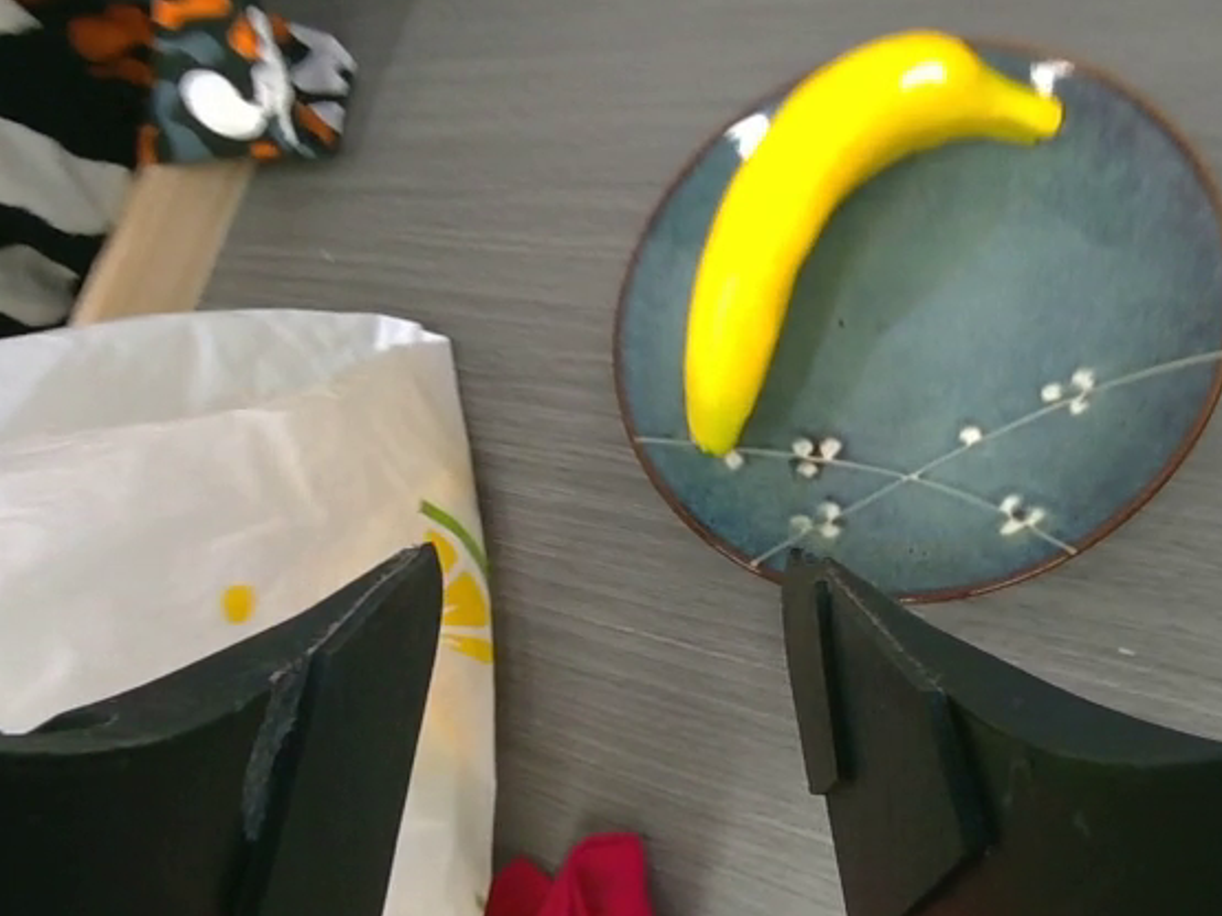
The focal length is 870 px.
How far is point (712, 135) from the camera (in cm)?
38.3
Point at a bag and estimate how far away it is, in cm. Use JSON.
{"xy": [153, 487], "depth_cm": 24.4}
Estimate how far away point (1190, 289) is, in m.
0.27
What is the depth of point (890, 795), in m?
0.10
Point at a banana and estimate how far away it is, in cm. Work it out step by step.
Position in the image: (912, 91)
Edges: (686, 344), (979, 58)
Apparent span = √((979 - 686)² + (344 - 58)²) = 409 px
Real span ≈ 13.1 cm
Depth = focal length × real span / apparent span = 870 × 13.1 / 409 = 27.9 cm
